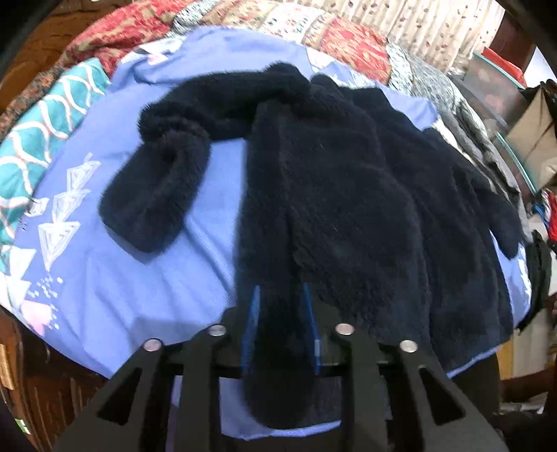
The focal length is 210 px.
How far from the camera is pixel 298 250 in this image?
0.188 meters

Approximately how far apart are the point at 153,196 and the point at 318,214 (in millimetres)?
161

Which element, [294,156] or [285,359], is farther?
[294,156]

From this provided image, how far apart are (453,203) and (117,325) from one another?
0.521m

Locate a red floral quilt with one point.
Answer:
(146,31)

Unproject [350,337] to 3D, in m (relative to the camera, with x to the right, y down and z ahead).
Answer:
(0.027, 0.038, 0.071)

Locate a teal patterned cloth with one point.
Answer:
[41,138]

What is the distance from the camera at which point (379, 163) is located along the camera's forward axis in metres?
0.293

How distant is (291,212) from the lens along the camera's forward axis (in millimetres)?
205

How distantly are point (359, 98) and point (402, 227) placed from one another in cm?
34.0

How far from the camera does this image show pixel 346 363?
0.063 m

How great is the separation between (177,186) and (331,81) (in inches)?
16.41

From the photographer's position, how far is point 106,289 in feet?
0.563

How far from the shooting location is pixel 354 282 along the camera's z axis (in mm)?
180

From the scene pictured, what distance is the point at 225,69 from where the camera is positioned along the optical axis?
383 millimetres

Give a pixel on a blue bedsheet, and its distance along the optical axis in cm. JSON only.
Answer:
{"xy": [146, 306], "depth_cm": 17.4}

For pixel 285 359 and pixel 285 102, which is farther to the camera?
pixel 285 102

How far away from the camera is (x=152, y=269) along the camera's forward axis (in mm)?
193

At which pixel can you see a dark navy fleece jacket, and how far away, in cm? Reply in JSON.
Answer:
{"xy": [334, 194], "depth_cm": 23.1}

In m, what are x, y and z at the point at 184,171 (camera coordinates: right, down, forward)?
(-0.093, -0.064, 0.188)

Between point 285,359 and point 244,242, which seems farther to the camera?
point 244,242
